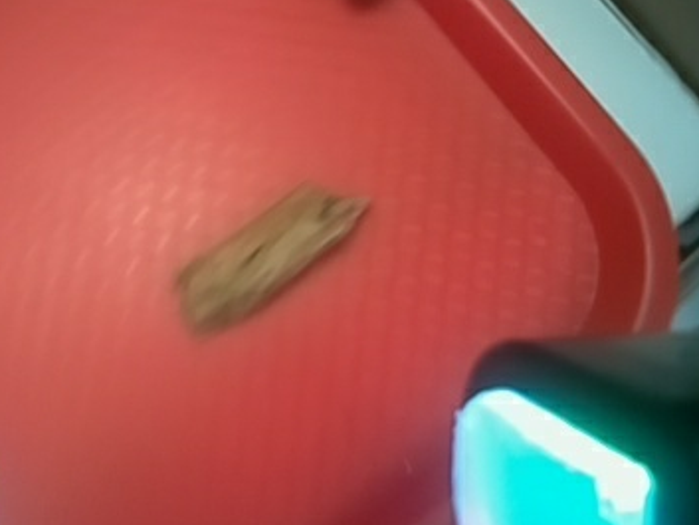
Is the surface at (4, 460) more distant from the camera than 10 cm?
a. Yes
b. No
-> a. Yes
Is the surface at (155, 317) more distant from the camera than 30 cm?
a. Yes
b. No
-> b. No
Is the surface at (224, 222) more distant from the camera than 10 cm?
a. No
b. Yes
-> b. Yes
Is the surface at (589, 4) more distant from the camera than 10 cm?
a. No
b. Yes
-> b. Yes
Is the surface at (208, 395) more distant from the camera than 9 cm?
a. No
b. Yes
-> b. Yes
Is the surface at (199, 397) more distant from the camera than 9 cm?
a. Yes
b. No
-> a. Yes
